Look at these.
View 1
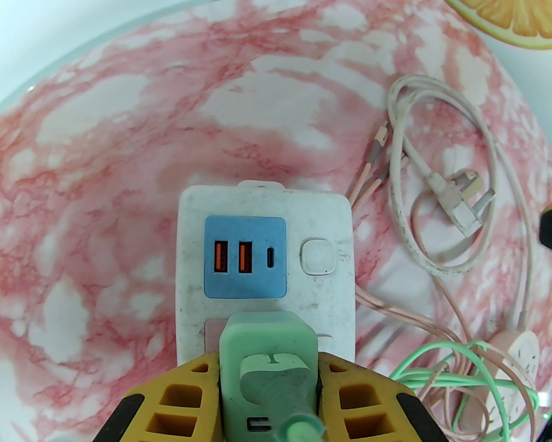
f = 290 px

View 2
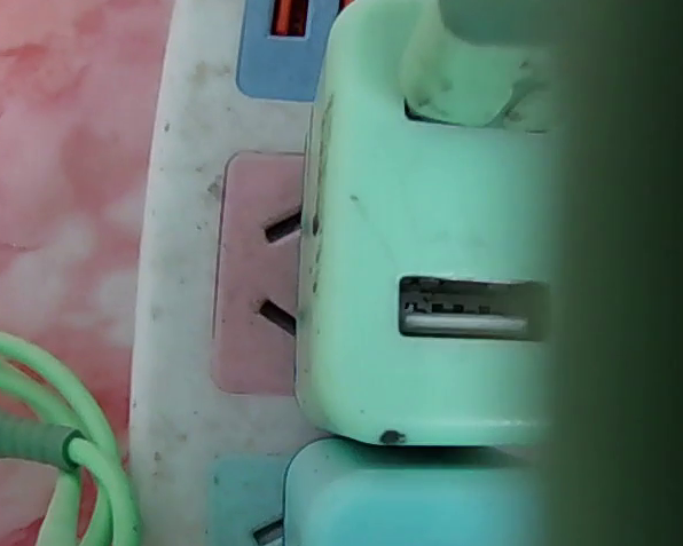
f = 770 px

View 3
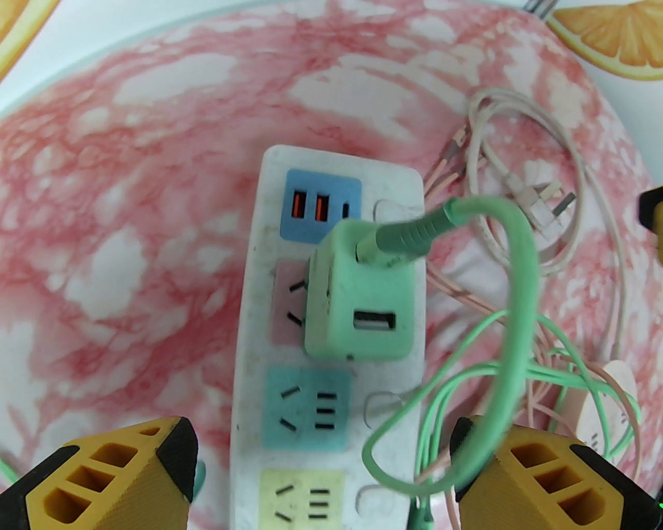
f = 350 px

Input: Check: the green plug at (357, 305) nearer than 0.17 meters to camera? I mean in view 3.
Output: yes
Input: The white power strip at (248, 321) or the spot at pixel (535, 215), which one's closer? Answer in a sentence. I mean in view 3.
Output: From the camera's viewpoint, the closer of the spot at pixel (535, 215) and the white power strip at (248, 321) is the white power strip at (248, 321).
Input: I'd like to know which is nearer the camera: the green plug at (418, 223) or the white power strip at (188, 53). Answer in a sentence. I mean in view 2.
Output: When the green plug at (418, 223) and the white power strip at (188, 53) are compared by distance to the camera, the closer is the green plug.
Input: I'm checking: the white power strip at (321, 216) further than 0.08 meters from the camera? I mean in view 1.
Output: yes
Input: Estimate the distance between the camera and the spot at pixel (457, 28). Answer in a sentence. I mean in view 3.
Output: The range from the camera to the spot at pixel (457, 28) is 0.262 meters.
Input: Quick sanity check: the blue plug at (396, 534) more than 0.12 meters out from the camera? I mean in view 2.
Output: no
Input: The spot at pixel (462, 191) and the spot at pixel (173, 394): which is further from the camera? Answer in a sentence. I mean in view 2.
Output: Seen from the camera, of the spot at pixel (462, 191) and the spot at pixel (173, 394) the further one is the spot at pixel (173, 394).
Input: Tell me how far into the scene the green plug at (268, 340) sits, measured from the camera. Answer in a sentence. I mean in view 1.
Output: The depth of the green plug at (268, 340) is 0.071 meters.
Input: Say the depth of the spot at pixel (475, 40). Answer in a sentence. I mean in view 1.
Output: The spot at pixel (475, 40) is at a depth of 0.276 meters.
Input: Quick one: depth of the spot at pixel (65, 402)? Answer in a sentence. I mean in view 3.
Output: The range from the camera to the spot at pixel (65, 402) is 0.130 meters.
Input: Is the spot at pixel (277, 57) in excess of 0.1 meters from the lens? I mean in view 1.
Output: yes
